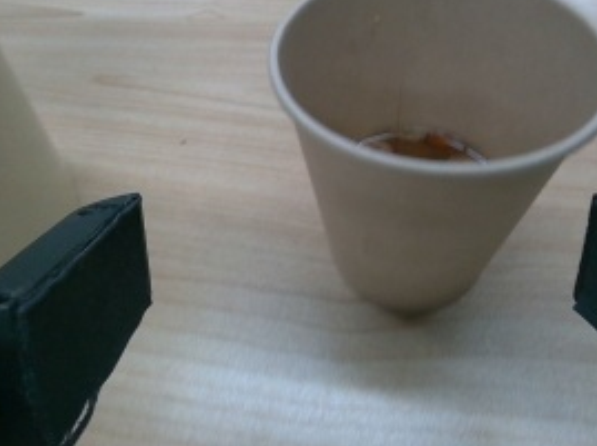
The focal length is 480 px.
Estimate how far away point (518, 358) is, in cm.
14.2
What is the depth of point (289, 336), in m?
0.150
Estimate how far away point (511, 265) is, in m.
0.161
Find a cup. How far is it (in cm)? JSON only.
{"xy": [444, 49], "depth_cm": 14.5}
